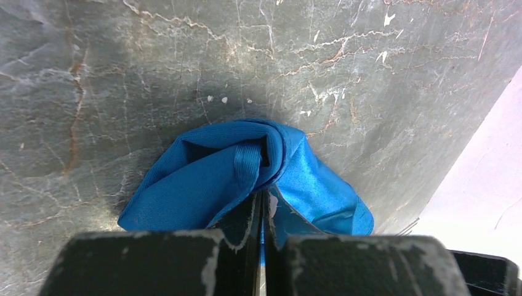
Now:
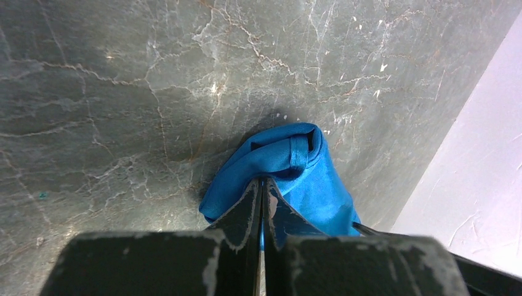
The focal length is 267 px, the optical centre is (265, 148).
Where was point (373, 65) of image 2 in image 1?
[371, 16]
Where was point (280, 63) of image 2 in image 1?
[189, 22]
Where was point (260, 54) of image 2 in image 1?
[142, 11]
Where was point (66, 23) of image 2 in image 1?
out of view
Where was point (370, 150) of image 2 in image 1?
[383, 128]
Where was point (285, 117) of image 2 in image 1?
[224, 100]
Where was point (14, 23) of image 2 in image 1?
out of view
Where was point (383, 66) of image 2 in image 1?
[389, 17]
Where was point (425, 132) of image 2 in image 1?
[464, 99]
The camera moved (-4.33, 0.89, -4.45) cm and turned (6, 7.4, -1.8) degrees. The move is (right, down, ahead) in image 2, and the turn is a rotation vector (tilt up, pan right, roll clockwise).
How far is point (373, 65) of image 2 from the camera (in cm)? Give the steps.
Match in image 1: (371, 16)
Lens distortion: small
Corrected for the turn = (371, 16) rotated by (-6, -7.4, 1.8) degrees = (333, 56)
Parallax in x = 333 - 373 = -40 px
Pixels from centre = 333 - 265 = 68 px
Depth = (focal length * move right - pixels from centre * move ahead) / parallax = (267 * (-4.33) - 68 * (-4.45)) / (-40) = (-1156.11 - (-302.6)) / (-40) = -853.51 / (-40) = 21.3 cm
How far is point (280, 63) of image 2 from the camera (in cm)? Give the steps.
Match in image 1: (189, 22)
Lens distortion: small
Corrected for the turn = (189, 22) rotated by (-6, -7.4, 1.8) degrees = (158, 47)
Parallax in x = 158 - 280 = -122 px
Pixels from centre = 158 - 265 = -107 px
Depth = (focal length * move right - pixels from centre * move ahead) / parallax = (267 * (-4.33) - (-107) * (-4.45)) / (-122) = (-1156.11 - 476.15) / (-122) = -1632.26 / (-122) = 13.4 cm
